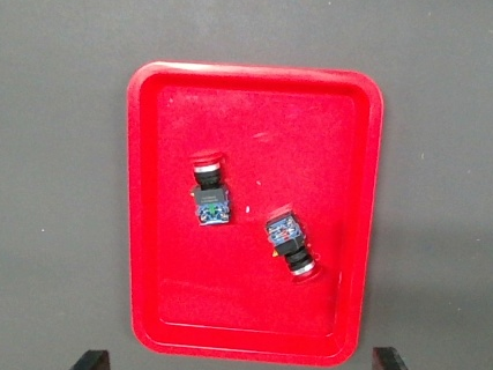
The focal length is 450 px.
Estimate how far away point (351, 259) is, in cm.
50.4
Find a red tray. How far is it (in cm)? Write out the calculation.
Location: (256, 124)
Edge pixels: (241, 359), (257, 67)
Span in the image = √((257 − 241)² + (359 − 67)²) = 292 px
Actual span ≈ 33.0 cm
Depth = focal length × actual span ÷ span in the image = 450 × 33.0 ÷ 292 = 50.9 cm
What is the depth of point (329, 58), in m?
0.472
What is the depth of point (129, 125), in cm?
47.6
